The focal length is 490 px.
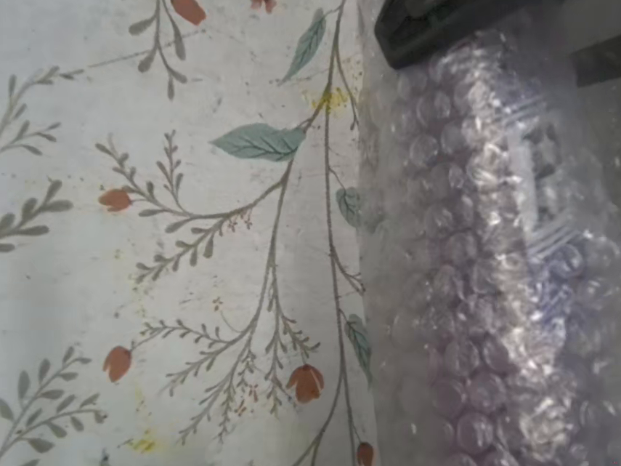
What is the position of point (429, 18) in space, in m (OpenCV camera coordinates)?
(0.030, -0.049, 0.122)

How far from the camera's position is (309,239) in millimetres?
167

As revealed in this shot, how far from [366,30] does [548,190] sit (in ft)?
0.246

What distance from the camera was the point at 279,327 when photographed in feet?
0.523

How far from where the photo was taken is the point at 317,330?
0.163 meters

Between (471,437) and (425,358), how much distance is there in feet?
0.073

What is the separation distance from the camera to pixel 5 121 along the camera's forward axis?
0.146m

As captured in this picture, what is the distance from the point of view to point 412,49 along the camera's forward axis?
127 mm

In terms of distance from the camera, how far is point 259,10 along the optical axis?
172 millimetres

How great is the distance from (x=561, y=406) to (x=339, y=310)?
0.077 metres

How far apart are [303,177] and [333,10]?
0.190 feet

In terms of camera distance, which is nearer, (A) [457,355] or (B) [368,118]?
(A) [457,355]

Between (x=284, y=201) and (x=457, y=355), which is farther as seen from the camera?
(x=284, y=201)

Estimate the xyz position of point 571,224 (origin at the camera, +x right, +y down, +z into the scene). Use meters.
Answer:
(0.067, -0.002, 0.118)

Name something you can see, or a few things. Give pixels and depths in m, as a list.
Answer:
- purple bottle [497,308]: 0.117 m

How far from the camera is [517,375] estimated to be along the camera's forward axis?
0.112 meters

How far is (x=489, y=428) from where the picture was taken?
0.113 m
